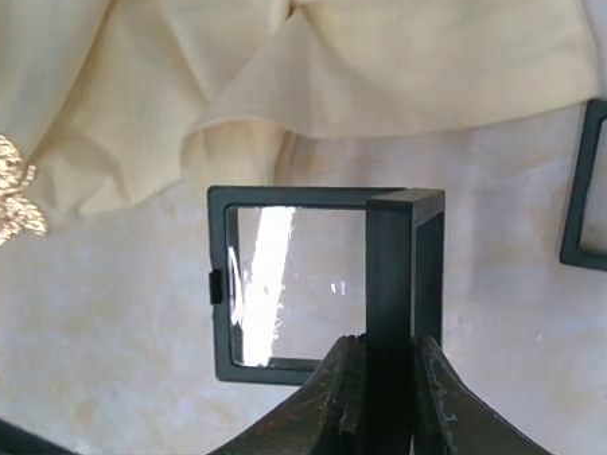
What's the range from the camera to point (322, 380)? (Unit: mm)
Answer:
Around 106 millimetres.
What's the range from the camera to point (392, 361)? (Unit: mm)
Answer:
Around 127 millimetres.
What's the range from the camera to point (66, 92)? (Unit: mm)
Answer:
Around 313 millimetres.
